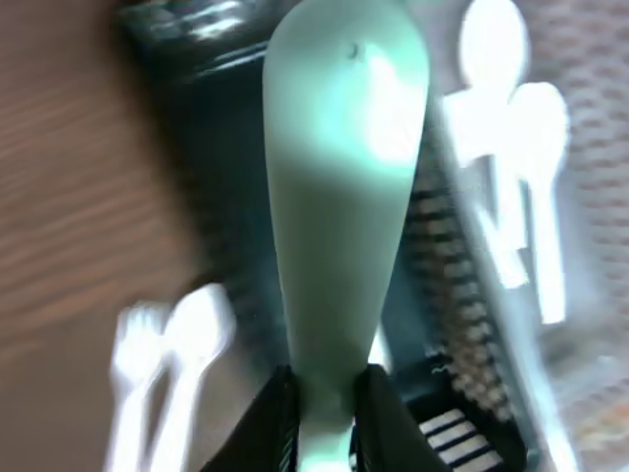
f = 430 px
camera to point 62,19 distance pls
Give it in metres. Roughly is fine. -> 0.26 meters
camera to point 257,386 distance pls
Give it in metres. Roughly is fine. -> 0.29 meters
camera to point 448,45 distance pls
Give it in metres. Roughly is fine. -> 0.29 meters
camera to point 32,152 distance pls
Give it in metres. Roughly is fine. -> 0.26 meters
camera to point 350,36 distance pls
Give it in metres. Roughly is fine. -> 0.06 meters
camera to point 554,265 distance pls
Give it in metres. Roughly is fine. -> 0.31 meters
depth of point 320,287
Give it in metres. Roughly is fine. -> 0.07 meters
